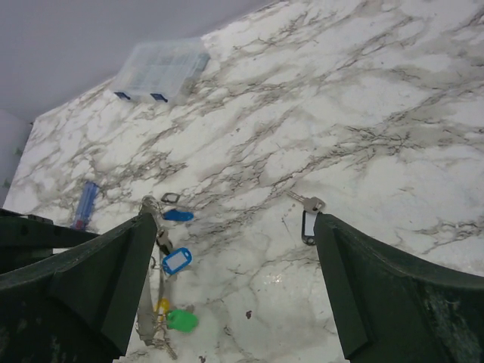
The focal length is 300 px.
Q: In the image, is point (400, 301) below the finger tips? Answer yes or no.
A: Yes.
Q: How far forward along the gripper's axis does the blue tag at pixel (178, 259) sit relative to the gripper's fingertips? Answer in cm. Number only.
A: 7.8
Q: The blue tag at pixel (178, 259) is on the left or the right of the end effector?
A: left
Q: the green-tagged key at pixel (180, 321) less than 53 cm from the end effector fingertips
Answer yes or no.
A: Yes.
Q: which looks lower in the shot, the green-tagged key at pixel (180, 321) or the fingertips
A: The green-tagged key at pixel (180, 321).
